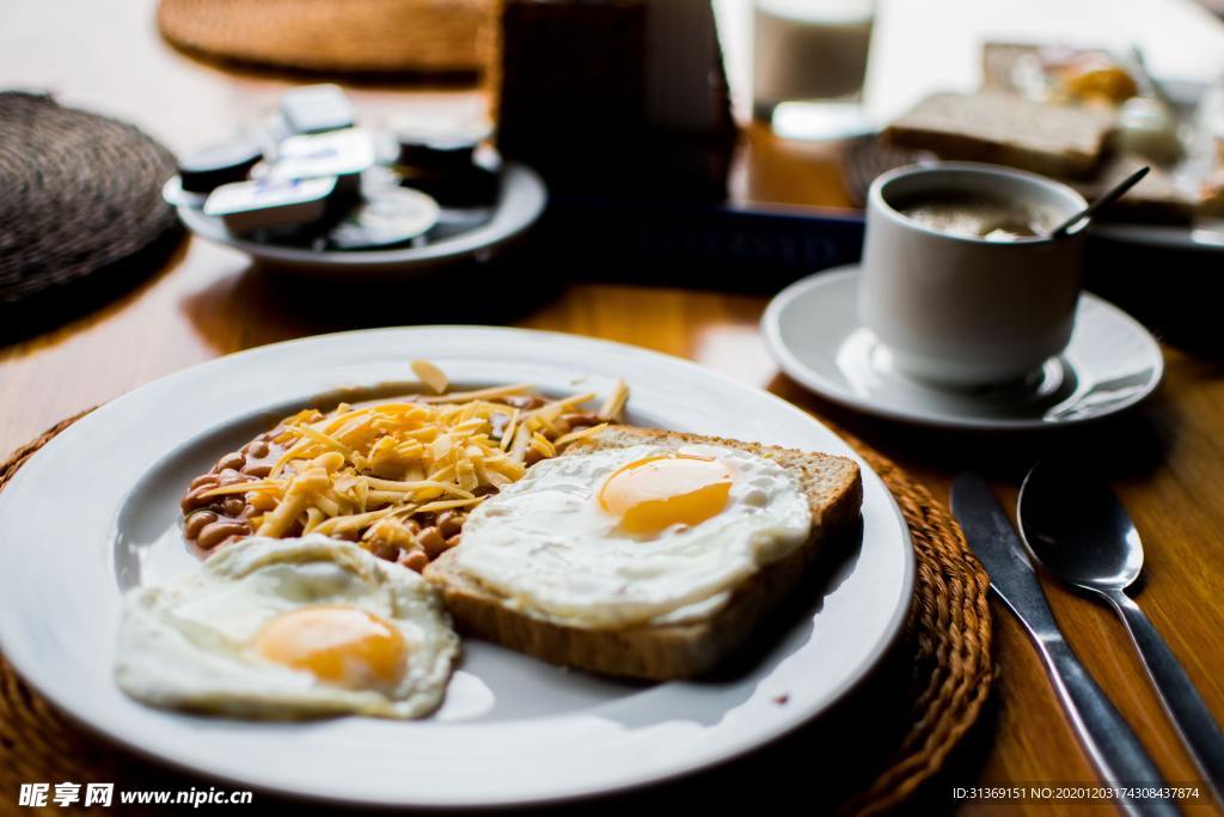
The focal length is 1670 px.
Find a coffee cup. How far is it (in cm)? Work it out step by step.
Pixel: (969, 272)
Edges: (925, 164), (1014, 379)
Size in the image = sqrt((1014 - 925)^2 + (379 - 164)^2) = 233 px
Actual size: about 8.2 cm
Distance from the camera = focal length * actual size / size in the image = 1670 * 8.2 / 233 = 58.8 cm
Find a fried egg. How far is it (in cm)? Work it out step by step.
Pixel: (631, 532)
Edges: (453, 562), (808, 506)
Size in the image = sqrt((808 - 453)^2 + (562 - 506)^2) = 359 px
Actual size: about 10.4 cm
Distance from the camera = focal length * actual size / size in the image = 1670 * 10.4 / 359 = 48.4 cm
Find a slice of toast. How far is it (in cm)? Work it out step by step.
Pixel: (685, 635)
Edges: (465, 632), (862, 500)
Size in the image = sqrt((862 - 465)^2 + (632 - 500)^2) = 418 px
Actual size: about 11.6 cm
Distance from the camera = focal length * actual size / size in the image = 1670 * 11.6 / 418 = 46.3 cm
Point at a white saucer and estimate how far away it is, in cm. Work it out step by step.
Pixel: (882, 391)
Edges: (765, 340), (1158, 384)
Size in the image = sqrt((1158 - 765)^2 + (384 - 340)^2) = 395 px
Actual size: about 14.7 cm
Distance from the camera = focal length * actual size / size in the image = 1670 * 14.7 / 395 = 62.1 cm
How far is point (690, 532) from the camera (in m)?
0.483
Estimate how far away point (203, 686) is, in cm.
42.9
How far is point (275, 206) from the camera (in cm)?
63.4
